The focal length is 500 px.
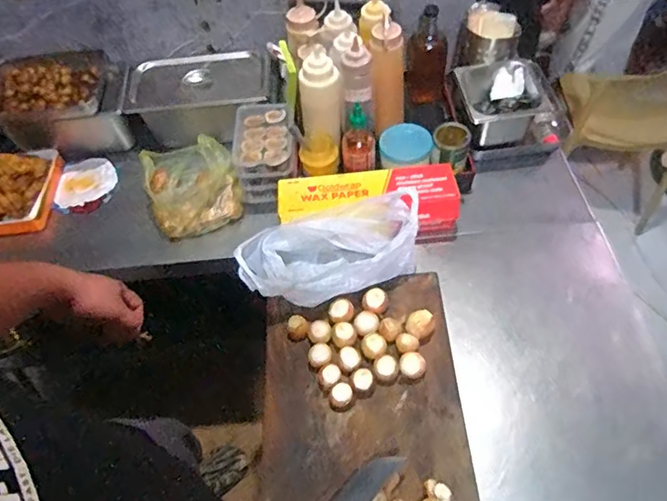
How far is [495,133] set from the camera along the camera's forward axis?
1024 mm

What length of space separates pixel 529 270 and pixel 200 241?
64.9 cm

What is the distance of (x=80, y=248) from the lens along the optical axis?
1.032 meters

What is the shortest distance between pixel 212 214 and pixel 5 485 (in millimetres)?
802

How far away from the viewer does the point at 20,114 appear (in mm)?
1052

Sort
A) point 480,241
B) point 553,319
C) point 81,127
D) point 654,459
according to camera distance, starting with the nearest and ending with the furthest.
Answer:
point 654,459 → point 553,319 → point 480,241 → point 81,127

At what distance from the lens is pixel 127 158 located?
117.7cm

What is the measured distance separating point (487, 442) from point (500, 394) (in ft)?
0.261

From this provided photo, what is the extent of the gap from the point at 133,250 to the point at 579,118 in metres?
1.415

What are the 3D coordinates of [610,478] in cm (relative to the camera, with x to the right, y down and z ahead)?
(39.0, 32.0, 69.8)

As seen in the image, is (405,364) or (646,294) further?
(646,294)

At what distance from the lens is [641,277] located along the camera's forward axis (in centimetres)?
175.6

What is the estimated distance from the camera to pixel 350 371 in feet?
2.524

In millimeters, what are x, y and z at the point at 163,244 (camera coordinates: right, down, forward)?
(-351, -13, 1025)

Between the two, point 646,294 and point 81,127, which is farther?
point 646,294

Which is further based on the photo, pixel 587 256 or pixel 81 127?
pixel 81 127

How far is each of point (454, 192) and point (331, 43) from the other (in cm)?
38.2

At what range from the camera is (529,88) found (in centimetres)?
104.4

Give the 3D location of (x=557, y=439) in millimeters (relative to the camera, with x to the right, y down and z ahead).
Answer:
(332, 279, 736)

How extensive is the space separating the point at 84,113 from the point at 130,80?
140 millimetres

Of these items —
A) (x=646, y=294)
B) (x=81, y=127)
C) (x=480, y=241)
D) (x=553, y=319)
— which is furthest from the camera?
(x=646, y=294)

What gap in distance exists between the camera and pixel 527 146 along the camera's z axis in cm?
105.3

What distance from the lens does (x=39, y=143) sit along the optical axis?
3.657ft
